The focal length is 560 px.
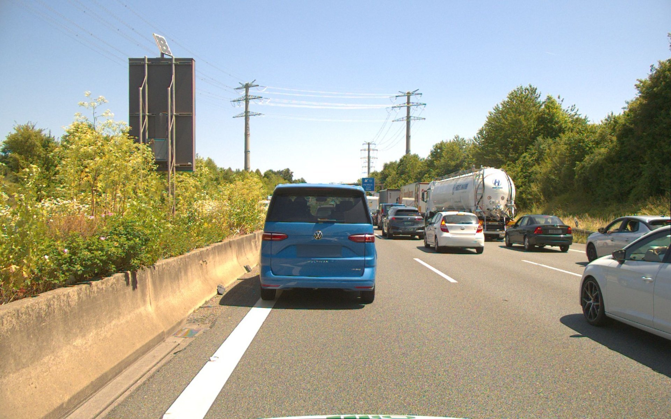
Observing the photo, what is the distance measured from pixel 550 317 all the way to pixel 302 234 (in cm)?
381

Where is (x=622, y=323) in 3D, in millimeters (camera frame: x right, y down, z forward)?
(3868, 1536, 7762)

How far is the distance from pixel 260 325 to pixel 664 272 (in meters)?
4.77

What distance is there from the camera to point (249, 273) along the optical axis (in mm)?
12737

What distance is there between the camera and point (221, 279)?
1037cm

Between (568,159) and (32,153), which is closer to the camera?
(568,159)

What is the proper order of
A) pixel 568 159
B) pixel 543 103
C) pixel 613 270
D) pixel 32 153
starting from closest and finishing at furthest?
pixel 613 270
pixel 568 159
pixel 32 153
pixel 543 103

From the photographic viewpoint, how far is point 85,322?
483 cm

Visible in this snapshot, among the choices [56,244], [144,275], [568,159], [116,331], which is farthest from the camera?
[568,159]

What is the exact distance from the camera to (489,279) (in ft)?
41.5

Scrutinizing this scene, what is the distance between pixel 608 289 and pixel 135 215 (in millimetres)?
6104

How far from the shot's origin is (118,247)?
581 centimetres

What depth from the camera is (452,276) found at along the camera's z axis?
13.1 m

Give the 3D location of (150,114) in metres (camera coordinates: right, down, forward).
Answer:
(-3.67, -1.69, 10.85)

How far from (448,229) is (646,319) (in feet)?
45.8

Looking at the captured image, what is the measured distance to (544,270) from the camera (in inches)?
581

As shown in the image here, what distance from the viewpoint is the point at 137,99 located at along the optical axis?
1092 cm

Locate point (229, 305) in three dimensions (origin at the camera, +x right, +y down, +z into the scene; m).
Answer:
(-1.72, 1.46, 8.67)

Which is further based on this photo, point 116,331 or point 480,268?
point 480,268

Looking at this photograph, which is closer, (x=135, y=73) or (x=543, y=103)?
(x=135, y=73)

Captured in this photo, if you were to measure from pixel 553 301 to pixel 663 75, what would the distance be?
33746 millimetres

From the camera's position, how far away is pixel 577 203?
152ft

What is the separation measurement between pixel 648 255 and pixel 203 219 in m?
8.01
